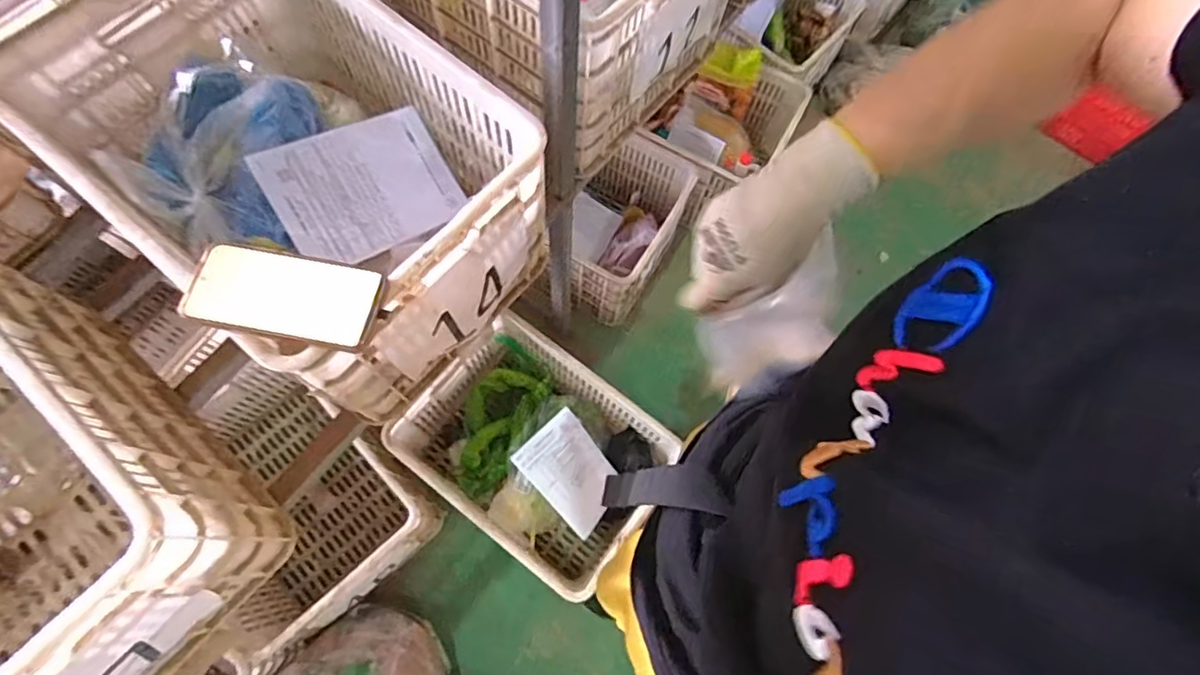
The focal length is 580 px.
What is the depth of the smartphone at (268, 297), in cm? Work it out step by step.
Edge pixels: (191, 280), (376, 315)
Real size across the line of sight ≈ 16.1 cm
Size in the image = √((376 − 191)² + (315 − 280)²) = 188 px
Depth = focal length × real size / size in the image = 580 × 16.1 / 188 = 49.7 cm
